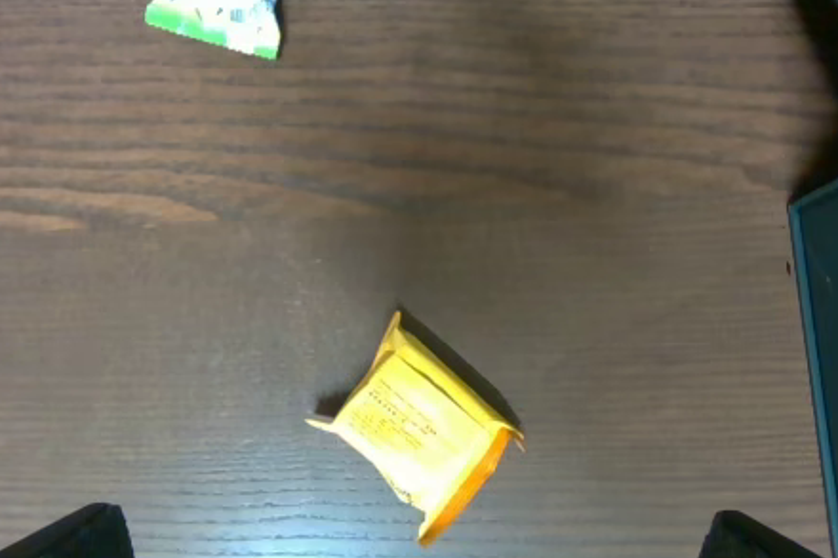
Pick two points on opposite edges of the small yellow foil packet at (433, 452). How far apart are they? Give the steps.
Physical span ≈ 6.2 cm
Opposite edges: (362, 381), (474, 492)
Apparent span = √((474 − 362)² + (492 − 381)²) = 158 px
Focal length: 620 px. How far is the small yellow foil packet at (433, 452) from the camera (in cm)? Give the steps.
Depth = focal length × physical span / apparent span = 620 × 6.2 / 158 = 24.3 cm
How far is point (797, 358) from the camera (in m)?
0.272
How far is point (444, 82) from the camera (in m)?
0.285
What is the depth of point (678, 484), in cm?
26.7
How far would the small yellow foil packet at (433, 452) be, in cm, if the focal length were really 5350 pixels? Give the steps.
Depth = focal length × physical span / apparent span = 5350 × 6.2 / 158 = 209.9 cm
